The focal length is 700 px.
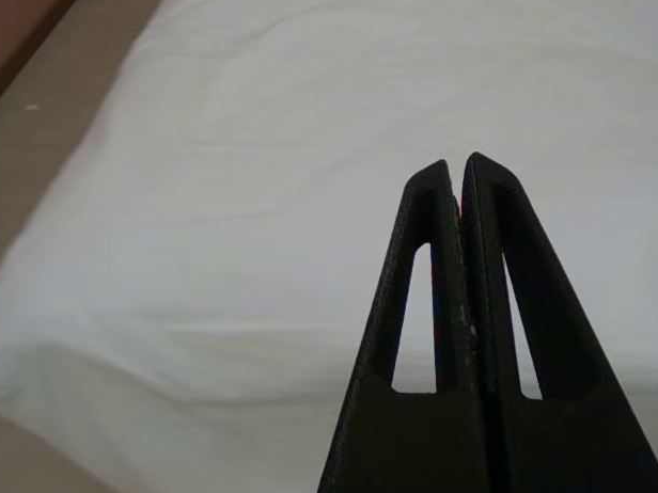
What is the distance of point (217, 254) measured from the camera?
0.47m

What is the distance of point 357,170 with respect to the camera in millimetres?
499

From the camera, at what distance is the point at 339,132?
530 mm

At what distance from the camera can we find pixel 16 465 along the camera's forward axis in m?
1.03

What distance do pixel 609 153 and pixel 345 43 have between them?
0.26 m

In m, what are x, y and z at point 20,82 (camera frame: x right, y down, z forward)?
(-0.728, -0.392, 1.694)

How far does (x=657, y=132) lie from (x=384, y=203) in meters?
0.22

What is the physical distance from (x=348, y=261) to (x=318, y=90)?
0.19m

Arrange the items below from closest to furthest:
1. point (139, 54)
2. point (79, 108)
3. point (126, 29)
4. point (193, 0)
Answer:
point (139, 54) → point (193, 0) → point (79, 108) → point (126, 29)

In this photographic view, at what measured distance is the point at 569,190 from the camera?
1.517 ft

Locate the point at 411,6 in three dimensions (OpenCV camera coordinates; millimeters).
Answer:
(81, -234, 658)

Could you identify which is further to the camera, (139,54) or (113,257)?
(139,54)

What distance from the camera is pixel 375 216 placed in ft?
1.53

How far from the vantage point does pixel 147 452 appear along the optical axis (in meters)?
0.53

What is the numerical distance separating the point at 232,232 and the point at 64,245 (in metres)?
0.12

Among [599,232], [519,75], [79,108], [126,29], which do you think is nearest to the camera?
[599,232]

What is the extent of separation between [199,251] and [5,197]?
1.10 m

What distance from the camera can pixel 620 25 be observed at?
0.62 meters

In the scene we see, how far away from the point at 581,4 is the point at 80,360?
0.55 metres

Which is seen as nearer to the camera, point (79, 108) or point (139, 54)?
point (139, 54)

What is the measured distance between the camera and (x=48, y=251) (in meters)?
0.49

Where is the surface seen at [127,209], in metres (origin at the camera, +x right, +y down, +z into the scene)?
(-0.140, -0.027, 0.501)

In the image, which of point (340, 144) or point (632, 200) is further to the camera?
point (340, 144)
